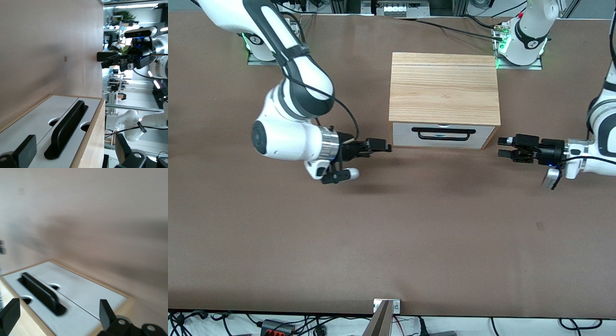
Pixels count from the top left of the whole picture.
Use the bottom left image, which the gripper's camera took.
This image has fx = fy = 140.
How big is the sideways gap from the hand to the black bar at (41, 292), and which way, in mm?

For the black bar at (41, 292): 50mm left.

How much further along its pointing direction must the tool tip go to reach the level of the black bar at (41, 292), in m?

Something like 0.126m.

